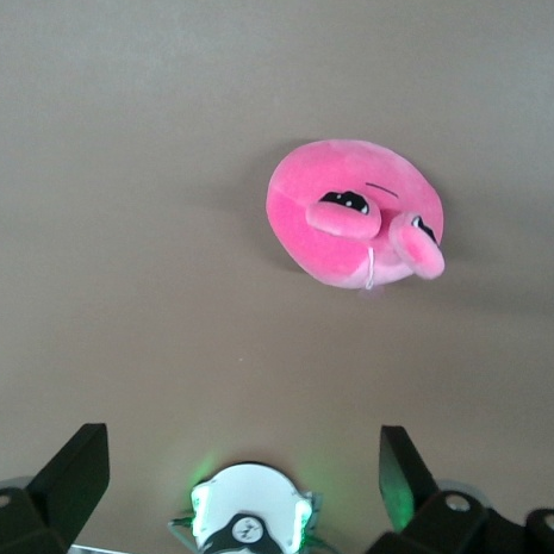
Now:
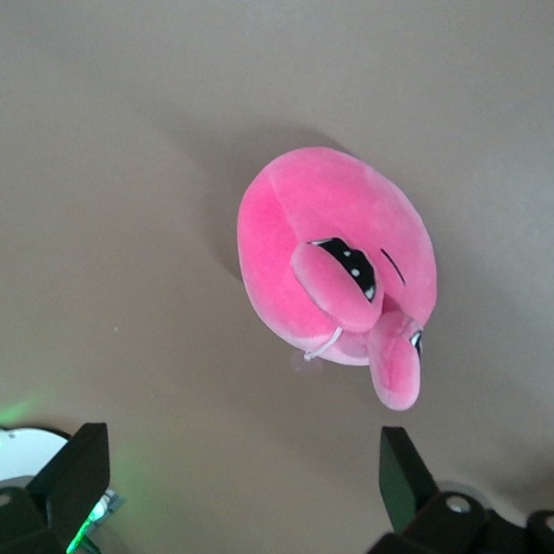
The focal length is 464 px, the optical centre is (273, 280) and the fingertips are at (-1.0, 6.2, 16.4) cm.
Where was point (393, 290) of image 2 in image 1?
[389, 203]
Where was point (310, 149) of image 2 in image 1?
[290, 153]
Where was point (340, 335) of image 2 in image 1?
[373, 253]
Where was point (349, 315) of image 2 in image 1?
[355, 228]
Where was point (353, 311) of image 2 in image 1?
[356, 224]
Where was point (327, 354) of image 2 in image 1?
[377, 275]
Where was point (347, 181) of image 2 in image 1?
[321, 156]
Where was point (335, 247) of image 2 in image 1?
[329, 197]
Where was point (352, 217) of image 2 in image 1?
[334, 175]
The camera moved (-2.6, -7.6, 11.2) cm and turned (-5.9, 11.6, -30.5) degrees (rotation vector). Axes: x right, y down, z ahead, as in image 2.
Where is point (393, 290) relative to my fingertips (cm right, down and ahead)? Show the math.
In image 1: (389, 203)
Lens distortion: small
Without the rotation = (389, 203) rotated by (5.9, -11.6, 30.5) degrees = (333, 203)
Disparity in y = 203 - 290 = -87 px
Pixels from centre = 203 - 280 = -77 px
Depth = (focal length * move down - pixels from centre * move ahead) / disparity = (464 * (-7.6) - (-77) * 11.2) / (-87) = (-3526.4 - (-862.4)) / (-87) = -2664 / (-87) = 30.6 cm
Right of the camera = (x - centre x) * depth / focal length = (393 - 273) * 30.6 / 464 = 7.9 cm
Down from the camera = (y - centre y) * depth / focal length = (290 - 280) * 30.6 / 464 = 0.7 cm
From the fingertips = (right, down, depth) - fingertips = (7.9, 0.7, 30.6) - (-1.0, 6.2, 16.4) = (8.9, -5.5, 14.2) cm
Between the fingers? no
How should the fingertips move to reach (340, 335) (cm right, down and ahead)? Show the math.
In image 1: (373, 253)
Lens distortion: small
Without the rotation = (373, 253) rotated by (5.9, -11.6, 30.5) degrees = (294, 238)
Disparity in y = 238 - 335 = -97 px
Pixels from centre = 238 - 280 = -42 px
Depth = (focal length * move down - pixels from centre * move ahead) / disparity = (464 * (-7.6) - (-42) * 11.2) / (-97) = (-3526.4 - (-470.4)) / (-97) = -3056 / (-97) = 31.5 cm
Right of the camera = (x - centre x) * depth / focal length = (340 - 273) * 31.5 / 464 = 4.5 cm
Down from the camera = (y - centre y) * depth / focal length = (335 - 280) * 31.5 / 464 = 3.7 cm
From the fingertips = (right, down, depth) - fingertips = (4.5, 3.7, 31.5) - (-1.0, 6.2, 16.4) = (5.5, -2.5, 15.1) cm
Between the fingers? no
